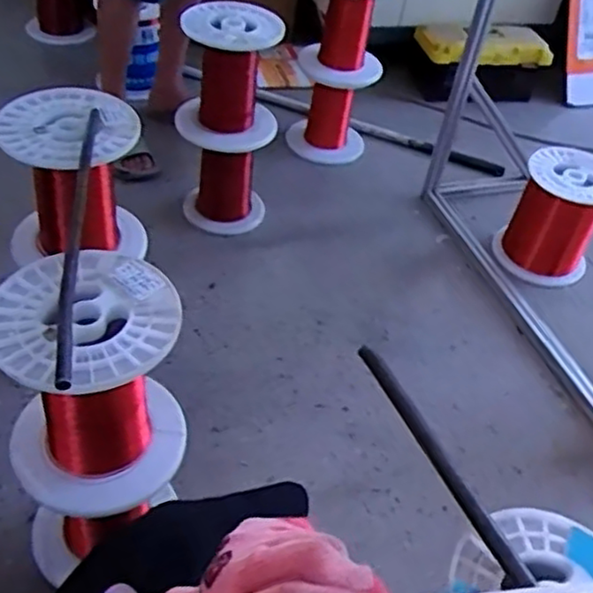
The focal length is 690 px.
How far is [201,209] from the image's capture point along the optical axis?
1541mm

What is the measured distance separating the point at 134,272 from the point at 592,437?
2.949 feet

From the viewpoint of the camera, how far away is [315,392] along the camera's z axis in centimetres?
126.3

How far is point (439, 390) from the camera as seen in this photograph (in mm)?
1292

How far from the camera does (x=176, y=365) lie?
4.218 feet

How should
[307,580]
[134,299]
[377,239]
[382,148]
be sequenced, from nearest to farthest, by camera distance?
[307,580]
[134,299]
[377,239]
[382,148]

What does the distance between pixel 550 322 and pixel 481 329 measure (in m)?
0.157

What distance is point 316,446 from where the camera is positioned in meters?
1.157

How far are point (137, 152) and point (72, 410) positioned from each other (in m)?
1.026

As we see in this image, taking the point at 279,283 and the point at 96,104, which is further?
the point at 279,283

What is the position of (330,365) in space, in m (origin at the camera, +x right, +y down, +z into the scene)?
(0.064, 0.131, 1.317)

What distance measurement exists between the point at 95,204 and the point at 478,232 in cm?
97.5

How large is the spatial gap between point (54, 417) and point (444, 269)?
3.350 ft

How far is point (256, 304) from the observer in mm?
1431

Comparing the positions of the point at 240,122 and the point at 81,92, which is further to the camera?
the point at 240,122

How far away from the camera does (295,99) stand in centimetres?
192.8

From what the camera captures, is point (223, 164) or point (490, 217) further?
point (490, 217)

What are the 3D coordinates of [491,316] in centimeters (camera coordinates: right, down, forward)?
(41.7, 4.3, 148.4)

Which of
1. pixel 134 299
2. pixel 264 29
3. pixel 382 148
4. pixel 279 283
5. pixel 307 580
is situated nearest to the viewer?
pixel 307 580

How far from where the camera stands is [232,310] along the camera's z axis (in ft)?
4.627

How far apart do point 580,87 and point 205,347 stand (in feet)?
5.019

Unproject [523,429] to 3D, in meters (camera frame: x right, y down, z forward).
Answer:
(0.404, 0.236, 1.245)

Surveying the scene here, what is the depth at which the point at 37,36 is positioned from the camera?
2217 mm
